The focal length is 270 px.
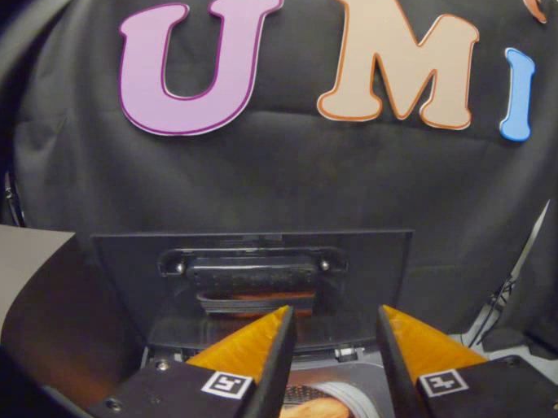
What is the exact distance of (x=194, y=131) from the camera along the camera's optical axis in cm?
38.1

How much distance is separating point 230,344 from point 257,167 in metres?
0.346

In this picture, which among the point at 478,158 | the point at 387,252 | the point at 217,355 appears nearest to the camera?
the point at 217,355

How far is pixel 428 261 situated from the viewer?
1.759ft

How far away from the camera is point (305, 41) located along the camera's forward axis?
0.322 metres

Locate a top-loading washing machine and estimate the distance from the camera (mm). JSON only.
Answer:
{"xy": [349, 372], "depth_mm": 297}

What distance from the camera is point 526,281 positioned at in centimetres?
64.5

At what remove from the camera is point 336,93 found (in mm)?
363

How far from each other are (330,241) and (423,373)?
0.546 ft

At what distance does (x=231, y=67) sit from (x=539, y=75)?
0.706m

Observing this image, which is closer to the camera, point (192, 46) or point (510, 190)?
point (192, 46)

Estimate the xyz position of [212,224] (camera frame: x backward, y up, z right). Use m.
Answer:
(-0.462, -0.030, -0.119)

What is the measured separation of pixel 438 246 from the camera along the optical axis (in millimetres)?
520

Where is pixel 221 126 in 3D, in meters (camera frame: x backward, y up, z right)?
(-0.382, 0.140, -0.091)

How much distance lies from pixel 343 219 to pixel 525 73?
586 mm

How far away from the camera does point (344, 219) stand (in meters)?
0.472

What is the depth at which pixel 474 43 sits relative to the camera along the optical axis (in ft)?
1.014

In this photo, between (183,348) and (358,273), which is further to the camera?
(183,348)
